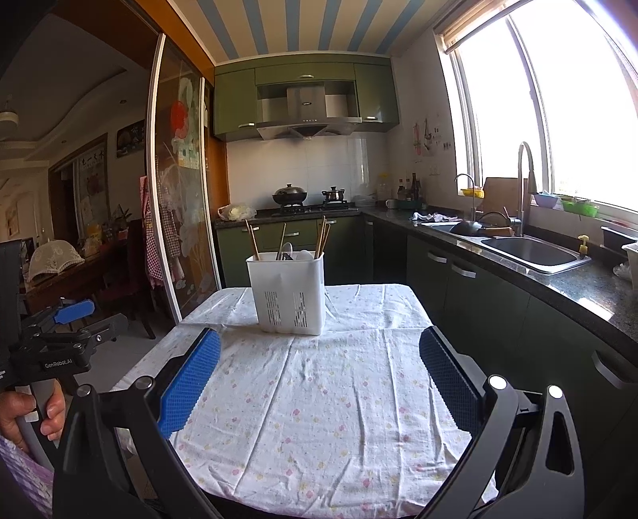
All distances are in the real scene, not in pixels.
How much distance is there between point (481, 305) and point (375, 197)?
6.777ft

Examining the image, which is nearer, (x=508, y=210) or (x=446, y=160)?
(x=508, y=210)

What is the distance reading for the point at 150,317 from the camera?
197.4 cm

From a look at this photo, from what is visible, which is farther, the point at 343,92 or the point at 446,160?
the point at 343,92

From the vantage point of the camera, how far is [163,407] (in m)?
0.060

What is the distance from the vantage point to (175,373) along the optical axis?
0.075m

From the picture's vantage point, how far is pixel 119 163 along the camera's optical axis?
2.141 m

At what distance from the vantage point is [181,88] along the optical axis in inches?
47.11

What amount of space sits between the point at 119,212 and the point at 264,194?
175.1 cm

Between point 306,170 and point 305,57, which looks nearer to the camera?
point 305,57

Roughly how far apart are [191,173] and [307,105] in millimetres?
1221

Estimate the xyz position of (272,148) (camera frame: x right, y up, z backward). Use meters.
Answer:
(-0.461, 1.187, -2.322)

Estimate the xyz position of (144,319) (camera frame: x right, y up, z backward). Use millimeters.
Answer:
(-1435, -467, -1640)

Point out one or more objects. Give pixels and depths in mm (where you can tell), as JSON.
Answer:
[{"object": "white flowered cloth", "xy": [319, 399], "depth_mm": 312}, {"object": "steel sink", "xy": [530, 251]}]

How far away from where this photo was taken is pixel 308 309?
0.458m

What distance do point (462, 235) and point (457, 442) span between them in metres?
0.968

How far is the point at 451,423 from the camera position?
23.0cm

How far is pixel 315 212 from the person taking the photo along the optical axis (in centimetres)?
203.3
